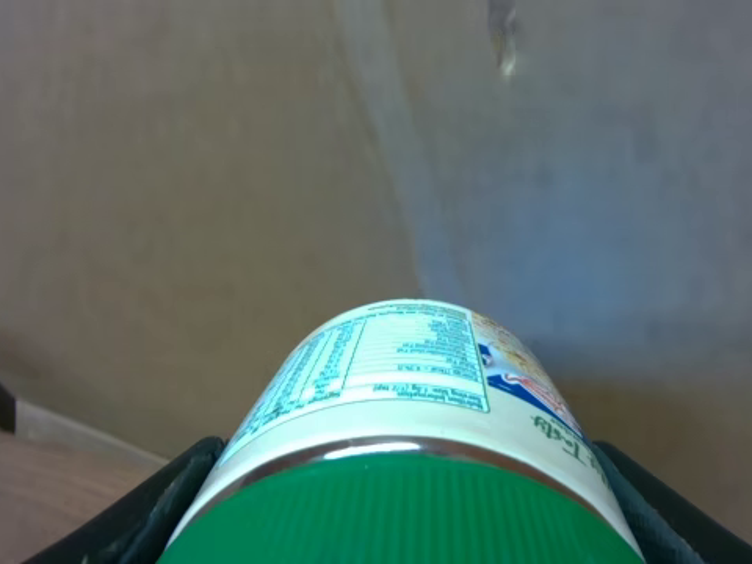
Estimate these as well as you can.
Q1. what in-plane offset gets the end effector aligned with the label seen at (412,370) in the wrist cam view
Tell me briefly.
A1. 0.1 cm to the right and 2.4 cm up, roughly.

Q2. Say how far the tool tip is from the green cap seen at (375,508). Tell me briefly.
A2. I'd put it at 3.9 cm.

